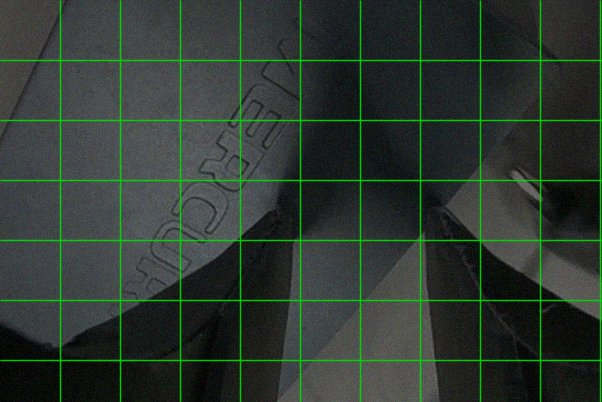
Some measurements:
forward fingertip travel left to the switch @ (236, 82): 1.0 centimetres
